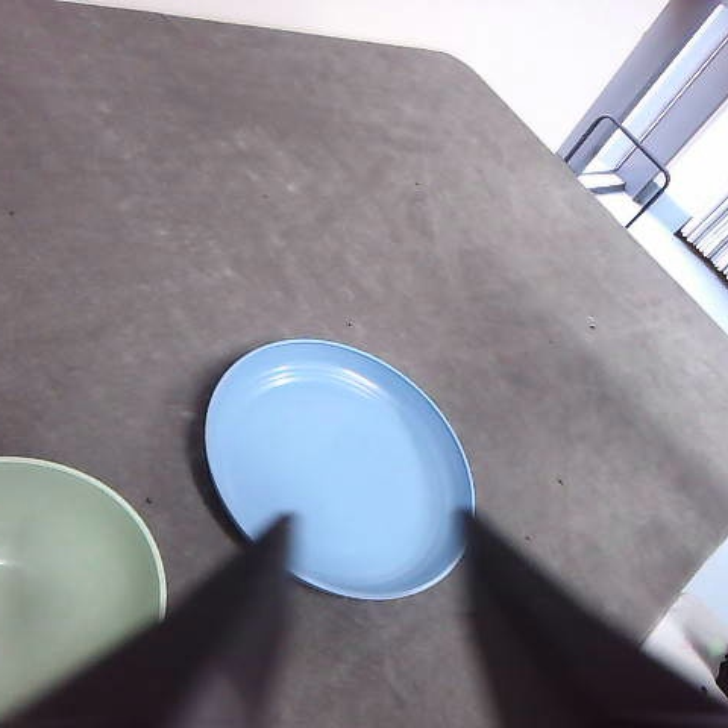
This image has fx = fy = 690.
Hit the bowl near 11,583 sideways toward the nearest side edge of the frame. Which way is that, right or left?
left
Would lifting the bowl near 11,583 straight up in the picture leave it on the right side of the image?
no
